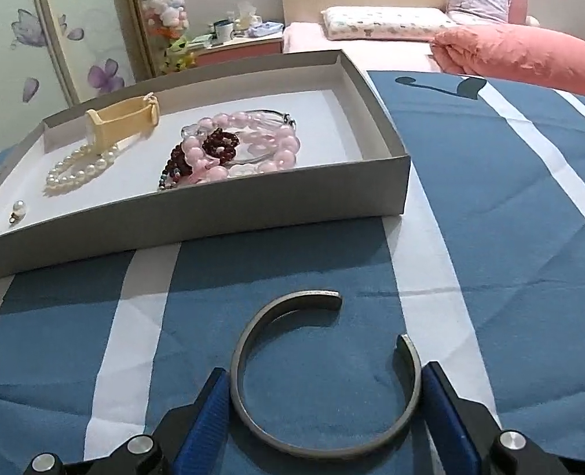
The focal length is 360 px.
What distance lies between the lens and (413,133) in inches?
9.35

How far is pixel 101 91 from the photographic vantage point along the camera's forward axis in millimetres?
1483

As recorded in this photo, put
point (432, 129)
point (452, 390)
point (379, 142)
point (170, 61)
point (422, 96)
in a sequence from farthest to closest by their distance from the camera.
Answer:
point (170, 61) > point (422, 96) > point (432, 129) > point (379, 142) > point (452, 390)

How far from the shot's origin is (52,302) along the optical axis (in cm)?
16.3

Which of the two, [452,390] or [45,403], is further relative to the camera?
[45,403]

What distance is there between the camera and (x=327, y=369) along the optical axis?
0.12 metres

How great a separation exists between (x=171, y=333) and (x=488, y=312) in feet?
0.44

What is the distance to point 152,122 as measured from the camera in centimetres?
28.4

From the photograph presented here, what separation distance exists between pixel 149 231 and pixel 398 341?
0.420ft

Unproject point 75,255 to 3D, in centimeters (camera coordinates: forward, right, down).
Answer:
(17.7, -12.4, 0.6)

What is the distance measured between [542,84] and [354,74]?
38.29 inches

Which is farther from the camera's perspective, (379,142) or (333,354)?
(379,142)

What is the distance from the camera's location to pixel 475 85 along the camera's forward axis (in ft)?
1.01

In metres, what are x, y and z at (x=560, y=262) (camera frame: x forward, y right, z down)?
(0.142, 0.133, 0.008)

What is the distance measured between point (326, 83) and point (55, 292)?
0.27 m

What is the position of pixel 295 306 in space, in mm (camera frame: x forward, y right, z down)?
(141, 1, 28)

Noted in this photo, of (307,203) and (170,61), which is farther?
(170,61)

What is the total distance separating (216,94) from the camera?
310 mm

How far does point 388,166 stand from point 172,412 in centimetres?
12.8

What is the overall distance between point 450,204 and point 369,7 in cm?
193.6

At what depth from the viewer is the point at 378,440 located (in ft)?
0.32

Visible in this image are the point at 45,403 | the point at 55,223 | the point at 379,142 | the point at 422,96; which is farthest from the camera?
the point at 422,96

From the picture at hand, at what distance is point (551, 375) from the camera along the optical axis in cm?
10.4
